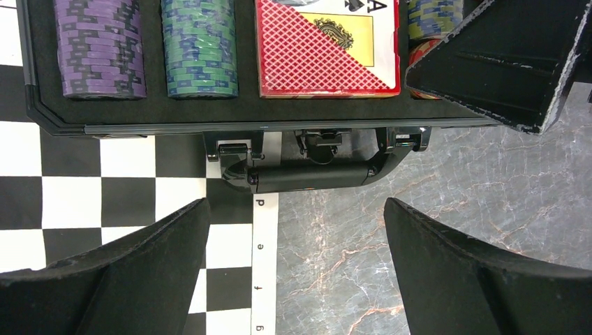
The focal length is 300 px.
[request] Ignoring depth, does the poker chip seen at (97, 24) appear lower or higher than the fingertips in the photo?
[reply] Higher
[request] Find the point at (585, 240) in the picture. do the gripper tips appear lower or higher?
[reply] Higher
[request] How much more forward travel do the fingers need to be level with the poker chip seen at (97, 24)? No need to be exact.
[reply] About 7 centimetres
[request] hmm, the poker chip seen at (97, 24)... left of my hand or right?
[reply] Left
